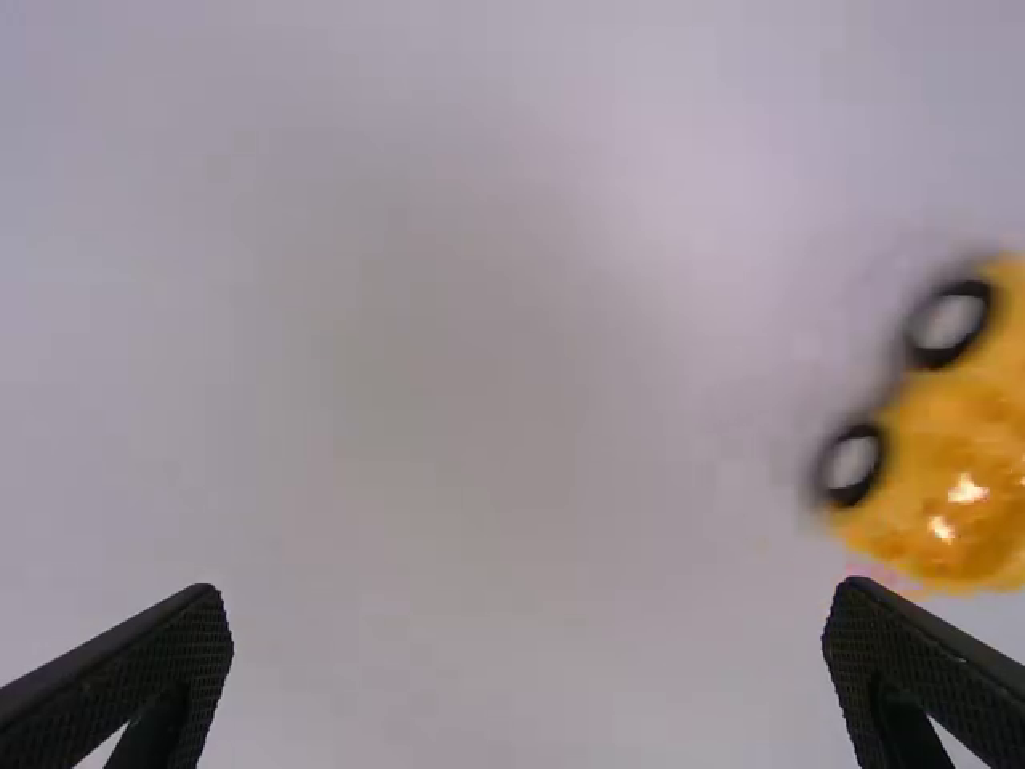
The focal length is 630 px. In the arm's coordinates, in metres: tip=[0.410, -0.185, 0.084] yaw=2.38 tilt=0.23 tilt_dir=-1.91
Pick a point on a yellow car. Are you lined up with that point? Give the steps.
Yellow car: pixel (937, 465)
Spot straight below the gripper: (561, 415)
Gap right in the picture ≈ 0.109 m
Gap up in the picture ≈ -0.009 m
Picture right, in the arm's axes = (cos(yaw), sin(yaw)) = (cos(2.38), sin(2.38)) = (-0.724, 0.690)
Picture up, in the arm's axes = (-sin(yaw), cos(yaw)) = (-0.690, -0.724)
Move = gap right * picture right + gap up * picture up = 0.109 * (-0.724, 0.690) + (-0.009) * (-0.690, -0.724) = (-0.073, 0.082) m
Goal = tip + move = (0.410, -0.185) + (-0.073, 0.082) = (0.337, -0.103) m
Length of the move = sqrt((-0.073)^2 + 0.082^2) = 0.110 m
Lined up (within 0.02 m)? 0.110 >= 0.02, so no
